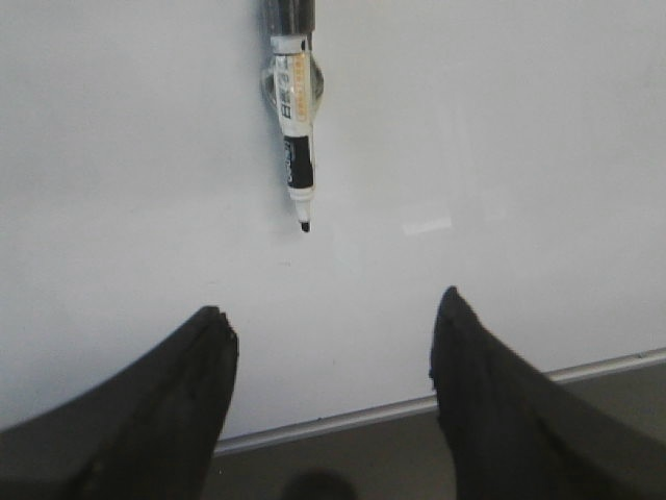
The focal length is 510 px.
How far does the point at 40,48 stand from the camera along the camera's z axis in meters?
0.23

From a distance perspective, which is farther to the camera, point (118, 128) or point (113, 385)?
point (118, 128)

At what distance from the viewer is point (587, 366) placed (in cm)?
41.8

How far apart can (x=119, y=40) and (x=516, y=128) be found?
0.21m

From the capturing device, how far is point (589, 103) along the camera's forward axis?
291mm

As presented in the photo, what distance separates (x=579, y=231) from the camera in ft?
1.12

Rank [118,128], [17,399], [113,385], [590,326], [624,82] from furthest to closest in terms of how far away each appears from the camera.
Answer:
[590,326] → [17,399] → [624,82] → [118,128] → [113,385]

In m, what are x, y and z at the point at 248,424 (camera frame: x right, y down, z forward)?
(-0.066, 0.151, 0.393)

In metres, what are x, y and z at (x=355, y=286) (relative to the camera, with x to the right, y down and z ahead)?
(0.014, 0.040, 0.338)

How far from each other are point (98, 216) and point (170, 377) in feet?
0.74

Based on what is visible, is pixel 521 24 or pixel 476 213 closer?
pixel 521 24

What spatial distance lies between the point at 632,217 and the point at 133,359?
0.34 m

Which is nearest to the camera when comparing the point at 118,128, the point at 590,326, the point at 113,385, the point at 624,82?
the point at 113,385

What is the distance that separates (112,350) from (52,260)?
0.08 m

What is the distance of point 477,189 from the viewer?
1.022 ft

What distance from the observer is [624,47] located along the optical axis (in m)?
0.28

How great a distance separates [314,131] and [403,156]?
54mm

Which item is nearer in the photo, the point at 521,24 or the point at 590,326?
the point at 521,24

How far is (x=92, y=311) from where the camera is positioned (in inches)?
12.46

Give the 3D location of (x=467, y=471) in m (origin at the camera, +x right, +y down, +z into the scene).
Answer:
(0.025, 0.045, 0.095)

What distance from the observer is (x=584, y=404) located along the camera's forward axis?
0.257 feet

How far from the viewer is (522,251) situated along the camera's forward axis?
0.34 m

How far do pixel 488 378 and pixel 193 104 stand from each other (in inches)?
8.44
